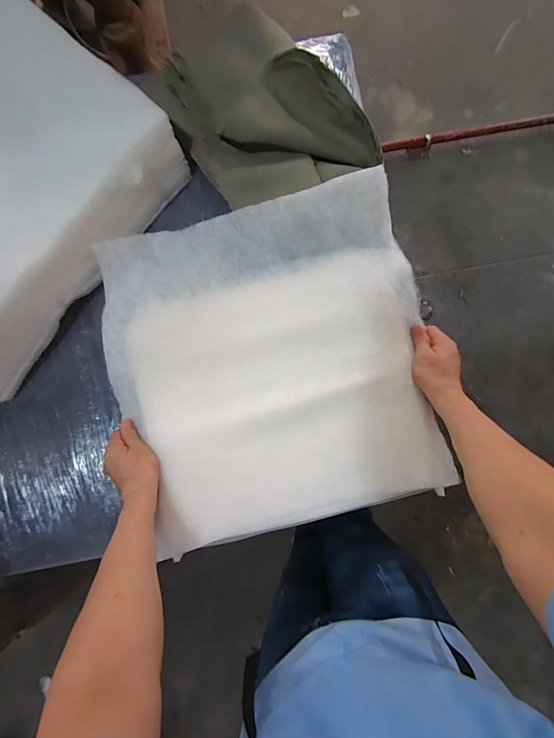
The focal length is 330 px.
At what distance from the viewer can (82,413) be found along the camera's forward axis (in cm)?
60.8

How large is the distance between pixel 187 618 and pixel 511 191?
6.758 feet

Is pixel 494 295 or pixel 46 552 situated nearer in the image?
pixel 46 552

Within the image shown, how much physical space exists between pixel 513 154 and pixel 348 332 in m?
1.32

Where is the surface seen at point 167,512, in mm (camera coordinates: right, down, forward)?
(-175, 230, 528)

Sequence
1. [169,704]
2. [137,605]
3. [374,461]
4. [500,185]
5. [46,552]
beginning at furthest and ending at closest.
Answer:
[500,185] > [169,704] > [46,552] > [374,461] > [137,605]

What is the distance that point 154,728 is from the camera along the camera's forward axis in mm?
306

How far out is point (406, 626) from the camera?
0.45 m

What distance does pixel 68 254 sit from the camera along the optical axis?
0.54 m

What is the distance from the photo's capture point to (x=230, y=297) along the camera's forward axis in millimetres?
552

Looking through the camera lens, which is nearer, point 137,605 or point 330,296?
point 137,605

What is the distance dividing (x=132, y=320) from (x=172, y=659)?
1322 mm

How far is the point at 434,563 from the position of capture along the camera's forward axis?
1207 mm

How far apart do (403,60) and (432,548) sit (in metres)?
1.87

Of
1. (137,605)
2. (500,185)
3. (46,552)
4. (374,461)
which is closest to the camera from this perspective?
(137,605)

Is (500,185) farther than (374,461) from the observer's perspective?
Yes

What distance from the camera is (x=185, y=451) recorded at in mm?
538

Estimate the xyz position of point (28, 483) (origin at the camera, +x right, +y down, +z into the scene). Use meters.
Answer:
(-0.453, 0.208, 0.602)

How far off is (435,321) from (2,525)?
53.92 inches

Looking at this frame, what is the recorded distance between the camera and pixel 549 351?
4.087 feet

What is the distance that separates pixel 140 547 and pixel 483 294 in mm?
1369

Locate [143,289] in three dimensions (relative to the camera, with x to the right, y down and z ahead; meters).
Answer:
(-0.225, -0.134, 0.557)

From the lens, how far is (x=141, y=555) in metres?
0.42
